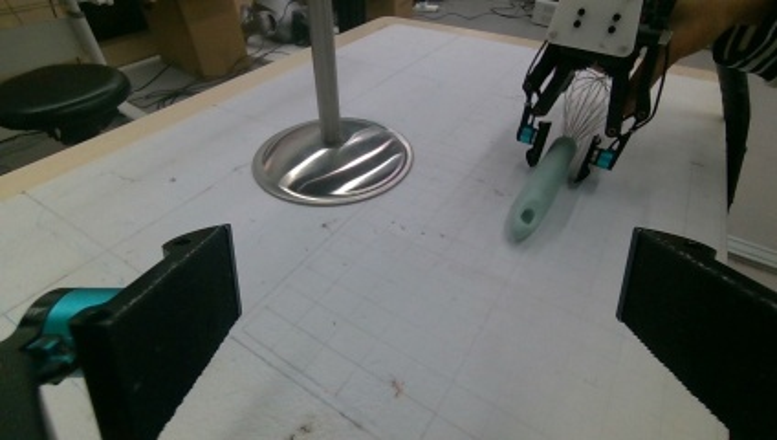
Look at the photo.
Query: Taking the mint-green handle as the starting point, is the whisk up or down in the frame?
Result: up
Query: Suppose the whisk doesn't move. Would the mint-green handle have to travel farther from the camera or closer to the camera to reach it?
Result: farther
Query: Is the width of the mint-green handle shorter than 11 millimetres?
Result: no
